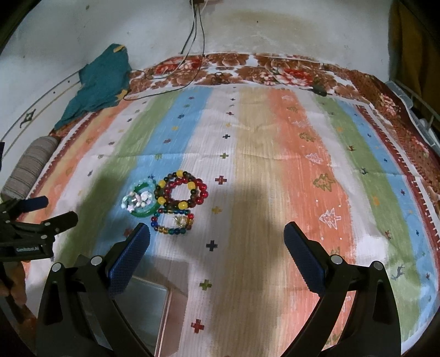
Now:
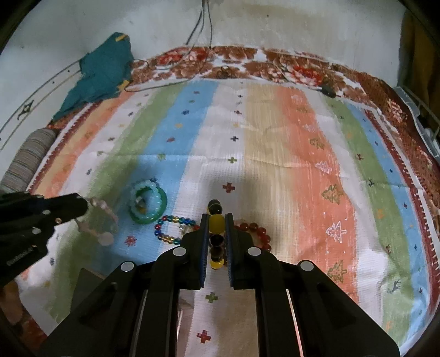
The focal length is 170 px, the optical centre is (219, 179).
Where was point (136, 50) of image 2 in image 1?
[134, 60]
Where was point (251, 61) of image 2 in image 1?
[243, 66]
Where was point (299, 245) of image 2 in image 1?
hidden
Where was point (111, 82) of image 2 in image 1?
[110, 91]
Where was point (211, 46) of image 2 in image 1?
[204, 54]
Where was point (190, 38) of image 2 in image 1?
[184, 48]
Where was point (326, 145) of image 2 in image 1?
[316, 138]
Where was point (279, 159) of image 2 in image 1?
[269, 153]
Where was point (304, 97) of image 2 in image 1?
[295, 97]
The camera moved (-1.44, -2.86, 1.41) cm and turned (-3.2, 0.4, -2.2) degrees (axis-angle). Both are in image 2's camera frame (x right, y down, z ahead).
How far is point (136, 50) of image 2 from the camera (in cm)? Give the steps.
Match in image 1: (134, 60)
Lens distortion: too large to triangulate
Depth: about 70.4 cm
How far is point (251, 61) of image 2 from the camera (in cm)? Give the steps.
Match in image 1: (243, 66)
Lens distortion: too large to triangulate
Depth: about 62.1 cm
